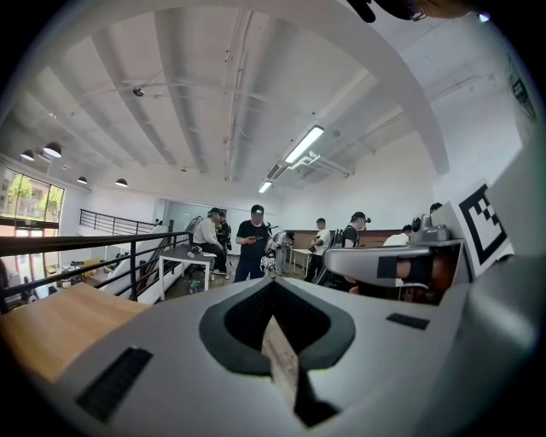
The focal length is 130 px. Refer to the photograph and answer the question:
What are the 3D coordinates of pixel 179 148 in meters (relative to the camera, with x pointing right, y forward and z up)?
(-3.137, 3.566, 2.336)

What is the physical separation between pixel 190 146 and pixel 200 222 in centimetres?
259.2

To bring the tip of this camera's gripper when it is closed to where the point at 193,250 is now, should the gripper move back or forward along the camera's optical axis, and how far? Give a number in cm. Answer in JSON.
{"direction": "forward", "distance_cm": 191.4}

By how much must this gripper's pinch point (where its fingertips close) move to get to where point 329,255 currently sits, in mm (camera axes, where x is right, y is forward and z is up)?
(50, 8, 15)

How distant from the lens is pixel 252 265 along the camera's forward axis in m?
1.713

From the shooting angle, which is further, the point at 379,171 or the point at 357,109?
the point at 379,171

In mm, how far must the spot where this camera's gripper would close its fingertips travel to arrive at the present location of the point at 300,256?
4805

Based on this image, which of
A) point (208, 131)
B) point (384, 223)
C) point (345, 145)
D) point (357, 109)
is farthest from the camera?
point (208, 131)

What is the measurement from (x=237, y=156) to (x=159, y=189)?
4014 millimetres

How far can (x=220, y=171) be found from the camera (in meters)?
5.153

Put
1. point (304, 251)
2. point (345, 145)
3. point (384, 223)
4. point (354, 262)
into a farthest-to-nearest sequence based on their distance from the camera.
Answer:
point (304, 251) > point (345, 145) > point (384, 223) > point (354, 262)

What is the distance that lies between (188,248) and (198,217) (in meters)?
0.642

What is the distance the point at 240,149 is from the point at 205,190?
9.499 ft

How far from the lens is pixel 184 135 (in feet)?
8.574

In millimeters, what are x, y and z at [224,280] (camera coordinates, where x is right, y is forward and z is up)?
(-1084, 2742, -1488)

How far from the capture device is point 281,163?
289.4 centimetres

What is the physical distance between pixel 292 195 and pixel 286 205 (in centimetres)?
65.3

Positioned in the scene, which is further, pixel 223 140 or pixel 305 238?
pixel 305 238

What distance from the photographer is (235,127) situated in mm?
2474

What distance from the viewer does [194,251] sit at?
2.013 m

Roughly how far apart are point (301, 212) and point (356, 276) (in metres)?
4.778

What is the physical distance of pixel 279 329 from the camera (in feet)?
4.303

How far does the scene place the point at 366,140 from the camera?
2.030 m

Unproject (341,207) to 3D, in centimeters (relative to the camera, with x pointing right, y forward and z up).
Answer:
(180.4, 305.0, 23.4)

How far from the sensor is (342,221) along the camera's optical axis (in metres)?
2.977

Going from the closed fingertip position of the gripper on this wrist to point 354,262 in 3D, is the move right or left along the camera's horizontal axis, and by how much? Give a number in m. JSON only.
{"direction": "right", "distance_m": 0.065}

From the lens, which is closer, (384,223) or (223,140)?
(384,223)
